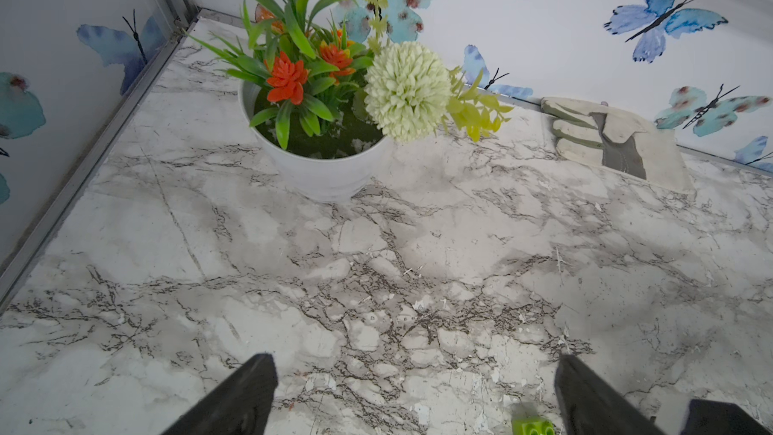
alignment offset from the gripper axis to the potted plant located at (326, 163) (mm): 63 to the left; 16 up
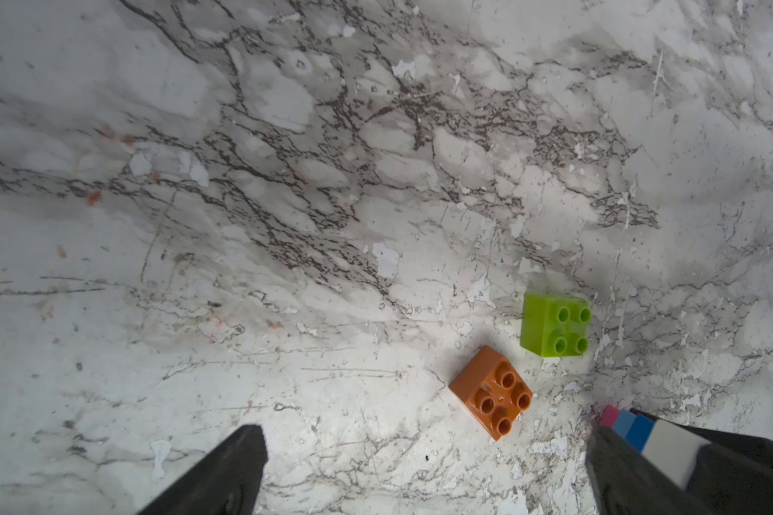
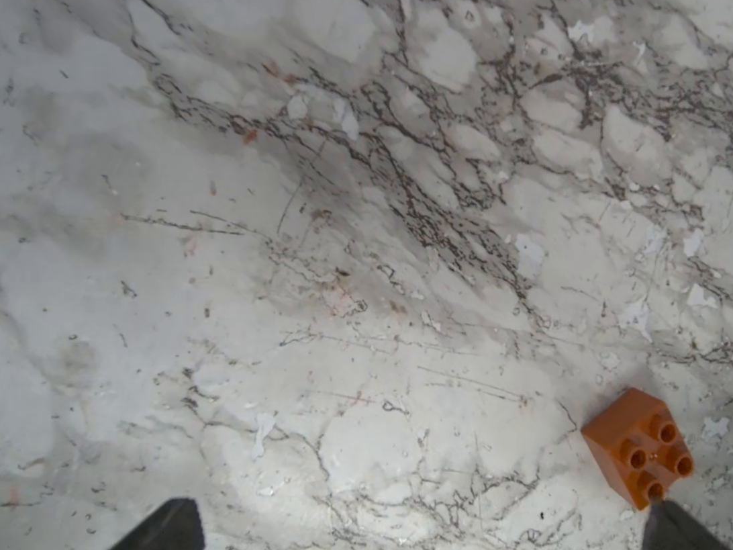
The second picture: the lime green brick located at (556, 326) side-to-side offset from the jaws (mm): 77 to the right
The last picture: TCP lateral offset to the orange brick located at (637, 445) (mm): 90 to the right
